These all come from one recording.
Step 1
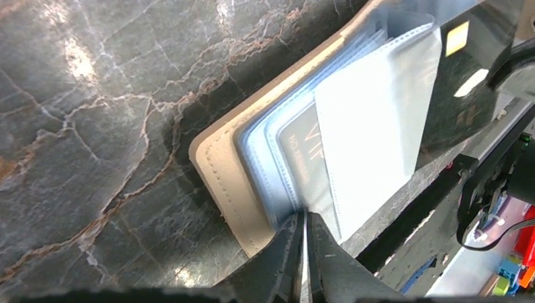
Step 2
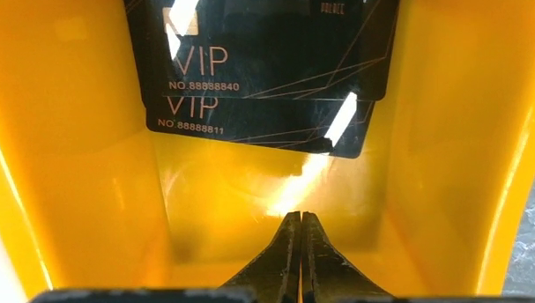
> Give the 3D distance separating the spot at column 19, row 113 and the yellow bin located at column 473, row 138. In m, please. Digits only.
0.100
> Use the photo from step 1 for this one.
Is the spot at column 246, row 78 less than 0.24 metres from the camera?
Yes
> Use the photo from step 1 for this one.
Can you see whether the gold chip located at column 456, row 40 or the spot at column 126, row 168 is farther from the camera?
gold chip located at column 456, row 40
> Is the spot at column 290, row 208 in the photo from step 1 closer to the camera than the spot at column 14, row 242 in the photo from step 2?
No
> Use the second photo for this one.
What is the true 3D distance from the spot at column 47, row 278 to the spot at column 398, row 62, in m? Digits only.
0.128
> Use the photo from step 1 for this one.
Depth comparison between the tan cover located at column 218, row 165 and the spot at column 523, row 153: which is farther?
spot at column 523, row 153
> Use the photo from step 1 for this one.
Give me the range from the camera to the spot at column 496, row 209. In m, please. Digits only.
0.391
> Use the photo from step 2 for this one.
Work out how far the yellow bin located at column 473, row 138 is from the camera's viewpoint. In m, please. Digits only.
0.092
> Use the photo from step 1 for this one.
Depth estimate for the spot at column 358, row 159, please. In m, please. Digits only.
0.143
